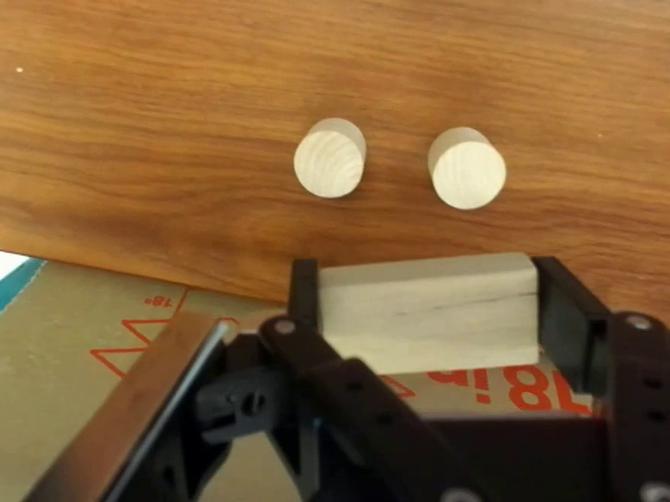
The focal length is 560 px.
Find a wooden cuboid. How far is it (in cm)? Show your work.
Location: (431, 319)
Edge pixels: (425, 259), (433, 371)
Size in pixels = √((433 − 425)² + (371 − 259)²) = 112 px
Actual size ≈ 3.2 cm
Distance from the camera = focal length × actual size / size in pixels = 560 × 3.2 / 112 = 16.0 cm
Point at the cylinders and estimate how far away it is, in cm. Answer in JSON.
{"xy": [330, 162], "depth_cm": 23.5}
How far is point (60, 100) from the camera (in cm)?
27.0
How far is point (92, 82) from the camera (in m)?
0.27
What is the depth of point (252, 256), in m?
0.29
